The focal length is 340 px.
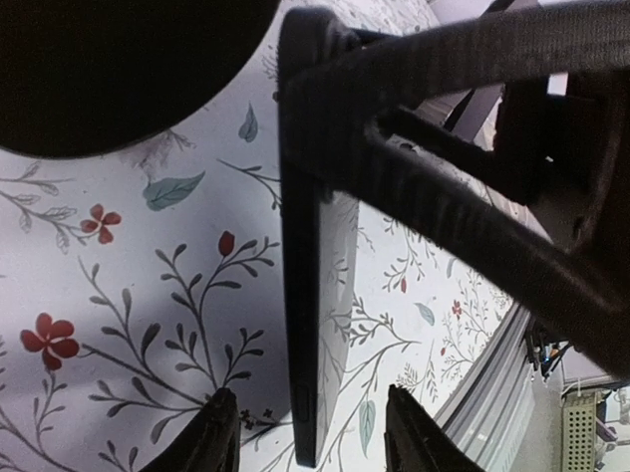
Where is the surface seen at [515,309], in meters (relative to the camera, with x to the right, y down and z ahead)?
(0.281, 0.103, 0.412)

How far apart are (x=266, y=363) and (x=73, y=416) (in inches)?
3.25

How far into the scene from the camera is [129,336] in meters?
0.105

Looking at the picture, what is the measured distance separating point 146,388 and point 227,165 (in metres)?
0.104

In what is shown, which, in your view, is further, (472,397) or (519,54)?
(472,397)

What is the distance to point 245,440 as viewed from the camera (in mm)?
121

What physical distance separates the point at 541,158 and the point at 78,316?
0.179 meters

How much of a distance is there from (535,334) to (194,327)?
1.616ft

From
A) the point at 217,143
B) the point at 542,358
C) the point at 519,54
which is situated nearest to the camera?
the point at 519,54

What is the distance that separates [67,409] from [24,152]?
0.087 metres

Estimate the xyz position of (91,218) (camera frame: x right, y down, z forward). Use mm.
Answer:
(-82, -6, 106)

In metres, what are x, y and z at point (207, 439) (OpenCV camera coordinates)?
(-0.024, 0.046, 0.065)

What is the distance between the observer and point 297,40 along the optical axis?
0.051m

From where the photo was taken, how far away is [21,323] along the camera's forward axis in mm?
79

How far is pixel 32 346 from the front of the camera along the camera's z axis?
0.080 meters

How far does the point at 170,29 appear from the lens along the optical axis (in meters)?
0.086

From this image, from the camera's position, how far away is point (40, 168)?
0.095 meters

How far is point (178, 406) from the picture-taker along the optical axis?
10.8 cm

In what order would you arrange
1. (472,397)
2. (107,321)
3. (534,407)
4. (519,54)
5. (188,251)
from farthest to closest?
(534,407) → (472,397) → (188,251) → (107,321) → (519,54)

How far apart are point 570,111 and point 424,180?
94 millimetres

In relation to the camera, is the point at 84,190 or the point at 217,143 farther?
the point at 217,143

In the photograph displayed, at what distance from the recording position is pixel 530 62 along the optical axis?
0.033 m

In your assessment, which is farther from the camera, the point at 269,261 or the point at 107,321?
the point at 269,261
